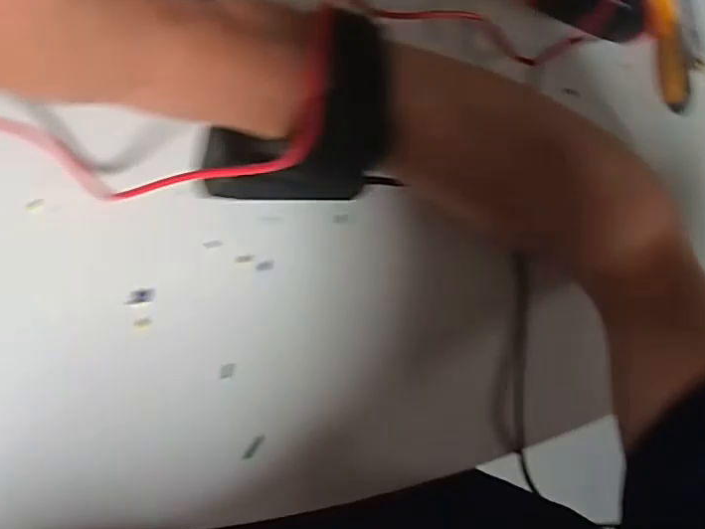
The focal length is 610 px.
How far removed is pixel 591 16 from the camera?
0.312 m

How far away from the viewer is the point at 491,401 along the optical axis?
314 mm

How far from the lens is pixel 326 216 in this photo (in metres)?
0.286

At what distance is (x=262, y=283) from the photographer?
0.917 feet

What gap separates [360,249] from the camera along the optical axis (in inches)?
11.57

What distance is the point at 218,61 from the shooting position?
179 millimetres

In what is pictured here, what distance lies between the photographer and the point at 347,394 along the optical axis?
0.290 m

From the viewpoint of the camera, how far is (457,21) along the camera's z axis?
0.302m

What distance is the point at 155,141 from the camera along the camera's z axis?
10.39 inches
